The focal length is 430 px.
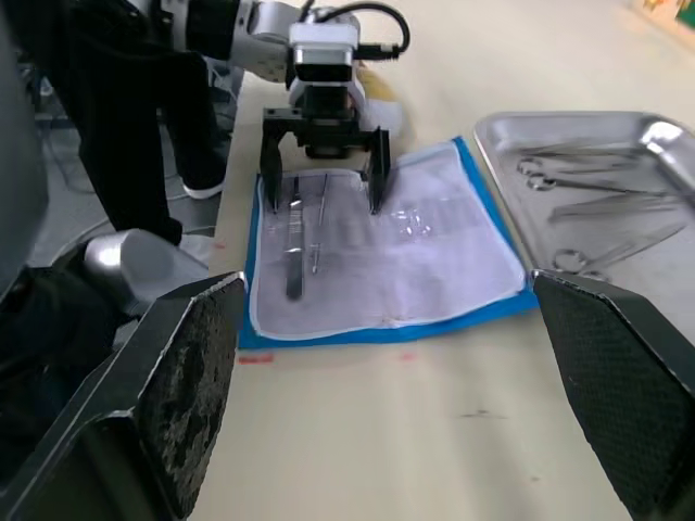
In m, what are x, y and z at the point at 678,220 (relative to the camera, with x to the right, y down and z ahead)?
(0.276, -0.031, 0.351)

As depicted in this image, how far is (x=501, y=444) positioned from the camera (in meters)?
0.229

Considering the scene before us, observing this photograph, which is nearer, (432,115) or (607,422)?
(607,422)

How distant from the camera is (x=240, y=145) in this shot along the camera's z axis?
403 mm

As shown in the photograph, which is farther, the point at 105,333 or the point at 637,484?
the point at 105,333

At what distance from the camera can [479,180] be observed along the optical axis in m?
0.341

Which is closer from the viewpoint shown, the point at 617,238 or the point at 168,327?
the point at 168,327

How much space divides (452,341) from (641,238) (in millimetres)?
194

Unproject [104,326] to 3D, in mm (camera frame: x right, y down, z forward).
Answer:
(-218, 62, 379)

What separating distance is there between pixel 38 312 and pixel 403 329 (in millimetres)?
280

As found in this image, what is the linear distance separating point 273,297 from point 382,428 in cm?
10.7

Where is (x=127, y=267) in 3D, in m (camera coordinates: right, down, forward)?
(-0.223, 0.010, 0.429)

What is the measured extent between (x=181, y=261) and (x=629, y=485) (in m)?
0.509

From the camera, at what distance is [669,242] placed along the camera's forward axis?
0.333m

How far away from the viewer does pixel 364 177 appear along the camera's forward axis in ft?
1.166

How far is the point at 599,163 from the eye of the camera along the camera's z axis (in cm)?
39.4

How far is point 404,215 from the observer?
13.09 inches

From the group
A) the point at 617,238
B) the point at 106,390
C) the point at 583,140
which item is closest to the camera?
the point at 106,390

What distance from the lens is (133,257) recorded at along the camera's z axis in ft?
1.438

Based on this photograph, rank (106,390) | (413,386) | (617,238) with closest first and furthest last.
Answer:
(106,390)
(413,386)
(617,238)

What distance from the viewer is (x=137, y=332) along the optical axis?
64 mm

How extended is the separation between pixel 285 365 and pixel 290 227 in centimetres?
11.3

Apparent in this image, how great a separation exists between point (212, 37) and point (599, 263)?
36.9 cm
